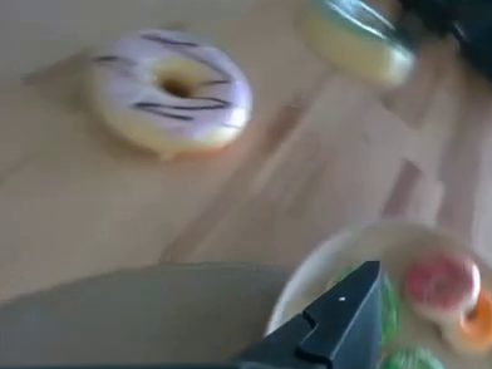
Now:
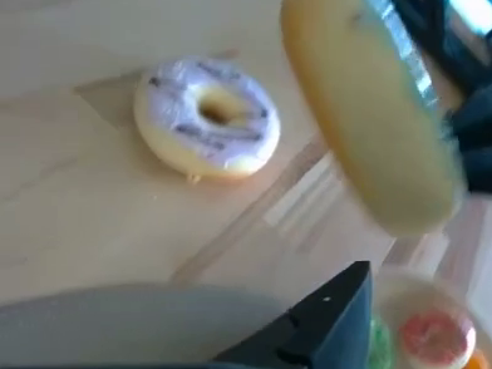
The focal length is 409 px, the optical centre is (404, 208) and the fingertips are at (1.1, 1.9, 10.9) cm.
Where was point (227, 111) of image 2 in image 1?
[188, 81]
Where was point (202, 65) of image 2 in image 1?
[152, 38]
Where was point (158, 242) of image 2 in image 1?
[144, 224]
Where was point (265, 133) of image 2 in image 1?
[234, 100]
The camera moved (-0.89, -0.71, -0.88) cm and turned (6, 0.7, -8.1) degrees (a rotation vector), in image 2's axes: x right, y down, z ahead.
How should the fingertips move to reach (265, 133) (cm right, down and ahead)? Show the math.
Match in image 1: (234, 100)
Lens distortion: small
Corrected for the turn = (234, 100) rotated by (-6, -0.7, 8.1) degrees = (246, 122)
Parallax in x = 246 − 265 = -19 px
Pixels from centre = 246 − 404 = -158 px
Depth = (focal length × move right − pixels from centre × move ahead) ÷ parallax = (409 × (-0.89) − (-158) × (-0.88)) ÷ (-19) = (-364.01 − 139.04) ÷ (-19) = -503.05 ÷ (-19) = 26.5 cm
Right of the camera = (x − centre x) × depth ÷ focal length = (265 − 404) × 26.5 ÷ 409 = -9.0 cm
Down from the camera = (y − centre y) × depth ÷ focal length = (133 − 208) × 26.5 ÷ 409 = -4.9 cm
Offset = (right, down, depth) − fingertips = (-9.0, -4.9, 26.5) − (1.1, 1.9, 10.9) = (-10.1, -6.8, 15.6) cm
Between the fingers? no
